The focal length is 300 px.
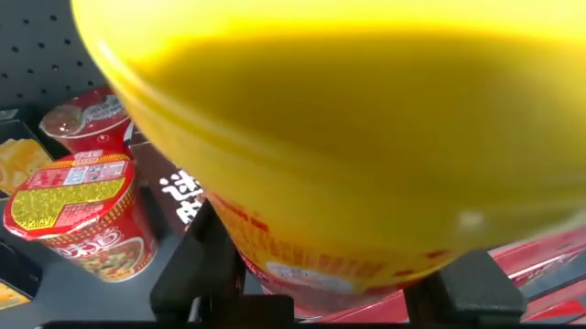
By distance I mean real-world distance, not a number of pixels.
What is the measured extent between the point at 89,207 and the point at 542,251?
423 mm

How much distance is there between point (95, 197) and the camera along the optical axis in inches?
8.82

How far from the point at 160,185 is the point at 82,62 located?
0.200 m

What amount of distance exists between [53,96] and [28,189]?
0.154 metres

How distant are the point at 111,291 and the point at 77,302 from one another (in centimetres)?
2.8

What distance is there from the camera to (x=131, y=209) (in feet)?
0.796

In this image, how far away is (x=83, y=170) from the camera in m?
0.244

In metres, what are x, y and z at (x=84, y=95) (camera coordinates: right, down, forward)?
(-0.234, -0.079, 0.332)

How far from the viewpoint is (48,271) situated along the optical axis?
28.6cm

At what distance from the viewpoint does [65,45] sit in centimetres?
30.6

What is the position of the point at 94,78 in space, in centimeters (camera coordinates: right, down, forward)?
(-22.5, -10.0, 33.5)

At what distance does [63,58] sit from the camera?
1.023ft

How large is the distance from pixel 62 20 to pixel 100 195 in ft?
0.640

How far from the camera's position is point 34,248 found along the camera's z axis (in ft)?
0.983

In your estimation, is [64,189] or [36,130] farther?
[36,130]

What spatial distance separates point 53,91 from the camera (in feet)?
1.075

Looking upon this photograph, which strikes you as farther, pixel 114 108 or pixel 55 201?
pixel 114 108

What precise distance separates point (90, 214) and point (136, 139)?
6.5 cm

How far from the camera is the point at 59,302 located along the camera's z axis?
26.7 cm

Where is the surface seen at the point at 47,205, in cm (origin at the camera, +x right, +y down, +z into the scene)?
(-18.2, 2.9, 21.9)
